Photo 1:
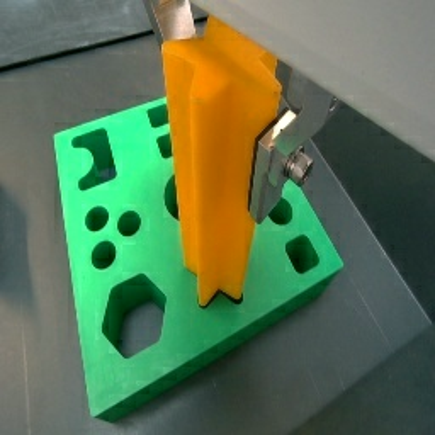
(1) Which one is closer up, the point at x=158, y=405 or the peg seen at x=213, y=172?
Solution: The peg seen at x=213, y=172.
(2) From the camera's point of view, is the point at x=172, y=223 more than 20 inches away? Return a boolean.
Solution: False
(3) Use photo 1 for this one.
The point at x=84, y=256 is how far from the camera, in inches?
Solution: ~9.2 inches.
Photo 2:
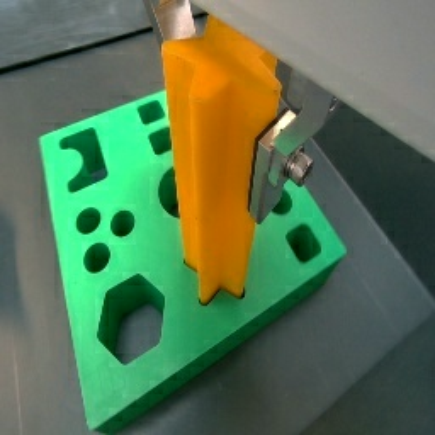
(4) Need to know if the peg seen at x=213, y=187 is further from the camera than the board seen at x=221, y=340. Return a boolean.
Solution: False
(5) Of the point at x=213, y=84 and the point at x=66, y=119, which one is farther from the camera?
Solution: The point at x=66, y=119.
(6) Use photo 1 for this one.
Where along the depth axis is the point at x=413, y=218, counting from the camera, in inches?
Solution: ~10.7 inches.
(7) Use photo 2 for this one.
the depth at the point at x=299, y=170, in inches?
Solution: ~4.4 inches.
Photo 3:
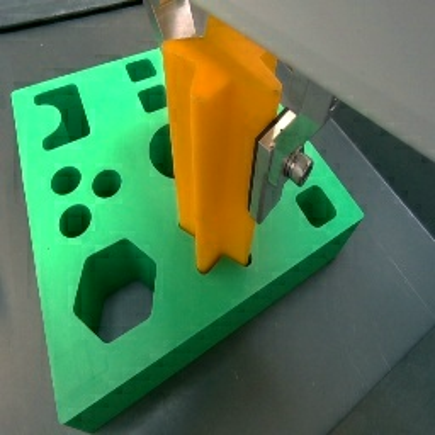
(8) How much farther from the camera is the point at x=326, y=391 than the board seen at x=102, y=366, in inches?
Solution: ~1.8 inches.
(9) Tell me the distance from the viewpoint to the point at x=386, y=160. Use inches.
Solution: ~11.0 inches.
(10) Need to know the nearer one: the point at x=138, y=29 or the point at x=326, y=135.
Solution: The point at x=326, y=135.
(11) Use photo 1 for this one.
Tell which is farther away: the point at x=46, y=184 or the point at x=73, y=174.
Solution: The point at x=46, y=184.
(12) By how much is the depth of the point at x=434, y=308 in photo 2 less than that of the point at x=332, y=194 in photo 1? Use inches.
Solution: 2.8 inches.
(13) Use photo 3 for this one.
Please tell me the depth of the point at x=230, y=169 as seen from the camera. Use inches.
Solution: ~5.3 inches.
